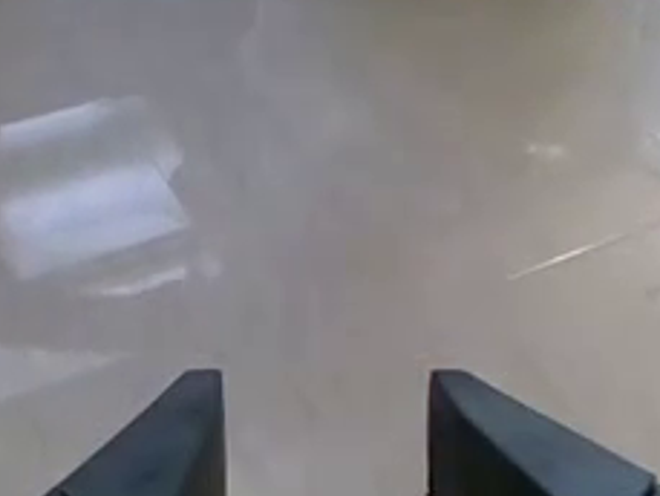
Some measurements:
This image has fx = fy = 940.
Tell me the distance between the camera and point [543, 226]. Measure in cm. Format: JSON
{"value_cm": 32.9}
Check which of point [10, 131] and point [471, 301] is farther from the camera. Format: JSON
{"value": "point [10, 131]"}
Find which of point [157, 327] and point [344, 79] lies farther from the camera. Format: JSON
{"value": "point [344, 79]"}
What depth does the camera see point [531, 232] at (cm)? Format: JSON
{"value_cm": 32.7}
camera to point [47, 301] distance pls
Measure in cm. Format: JSON
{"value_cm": 29.2}
Roughly how far is point [47, 301] from point [531, 232] in the actual scene (cm)? Format: JSON
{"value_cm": 16.3}
